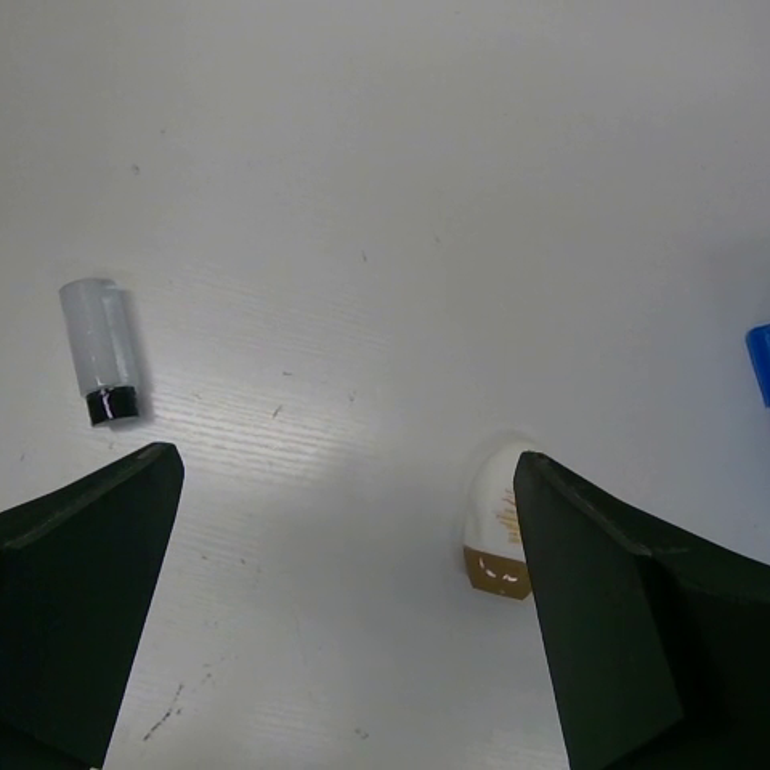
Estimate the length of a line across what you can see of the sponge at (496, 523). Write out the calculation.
Physical span ≈ 9.0 cm
Endpoints: (495, 592), (499, 447)
Apparent span = sqrt((499 - 495)^2 + (592 - 447)^2) = 145 px
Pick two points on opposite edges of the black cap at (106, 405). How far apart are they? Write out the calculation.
Physical span ≈ 2.9 cm
Endpoints: (89, 410), (137, 398)
Apparent span = sqrt((137 - 89)^2 + (410 - 398)^2) = 49 px
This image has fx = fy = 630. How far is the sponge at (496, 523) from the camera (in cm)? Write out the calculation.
Distance from the camera = focal length * physical span / apparent span = 630 * 9.0 / 145 = 39.1 cm
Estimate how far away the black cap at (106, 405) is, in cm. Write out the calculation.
Distance from the camera = focal length * physical span / apparent span = 630 * 2.9 / 49 = 37.3 cm
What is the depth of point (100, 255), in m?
0.42
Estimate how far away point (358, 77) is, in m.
0.45
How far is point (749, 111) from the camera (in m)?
0.46
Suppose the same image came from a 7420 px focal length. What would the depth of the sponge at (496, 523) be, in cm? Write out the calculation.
Distance from the camera = focal length * physical span / apparent span = 7420 * 9.0 / 145 = 460.6 cm
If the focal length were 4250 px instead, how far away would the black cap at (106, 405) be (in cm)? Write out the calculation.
Distance from the camera = focal length * physical span / apparent span = 4250 * 2.9 / 49 = 251.5 cm
